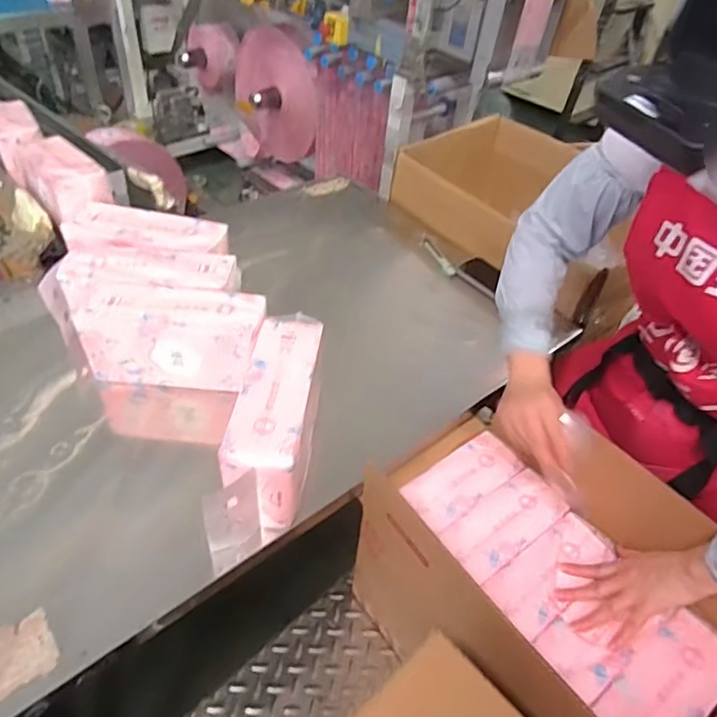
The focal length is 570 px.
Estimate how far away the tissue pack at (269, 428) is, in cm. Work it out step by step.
Edge pixels: (307, 317), (263, 542)
Physical size ≈ 31.1 cm
Size in pixels = √((307 - 263)² + (542 - 317)²) = 229 px
Distance from the camera = focal length × physical size / size in pixels = 570 × 31.1 / 229 = 77.4 cm
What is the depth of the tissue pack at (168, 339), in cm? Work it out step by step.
Edge pixels: (71, 316), (259, 330)
Physical size ≈ 28.6 cm
Size in pixels = √((259 - 71)² + (330 - 316)²) = 189 px
Distance from the camera = focal length × physical size / size in pixels = 570 × 28.6 / 189 = 86.3 cm
